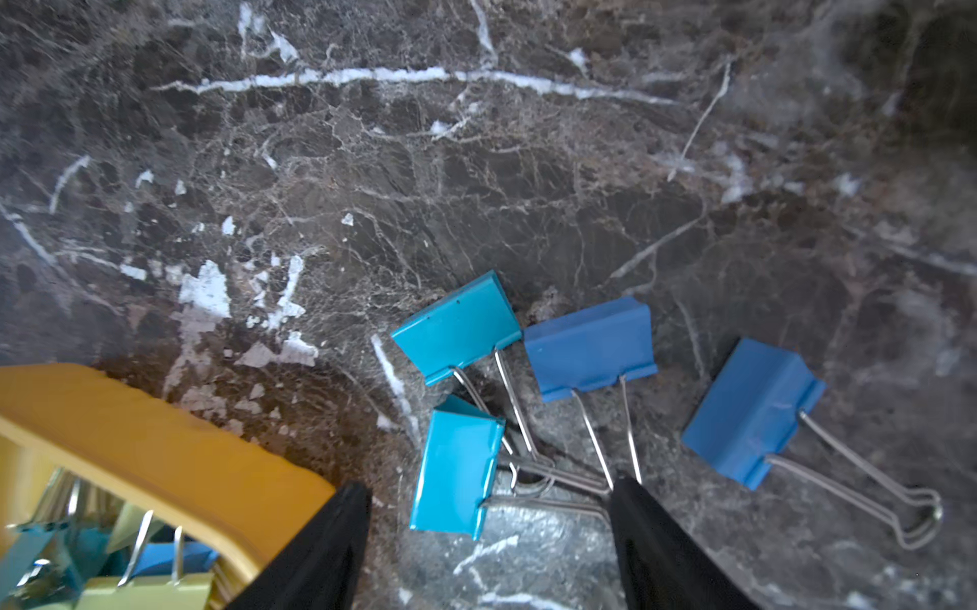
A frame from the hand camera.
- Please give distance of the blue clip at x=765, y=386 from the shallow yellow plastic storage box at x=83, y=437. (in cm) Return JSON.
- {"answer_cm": 26.7}
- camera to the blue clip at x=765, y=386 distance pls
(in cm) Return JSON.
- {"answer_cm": 13.1}
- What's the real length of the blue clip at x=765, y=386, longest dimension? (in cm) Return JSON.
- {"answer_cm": 5.0}
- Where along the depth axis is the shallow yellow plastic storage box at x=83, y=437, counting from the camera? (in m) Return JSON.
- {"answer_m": 0.135}
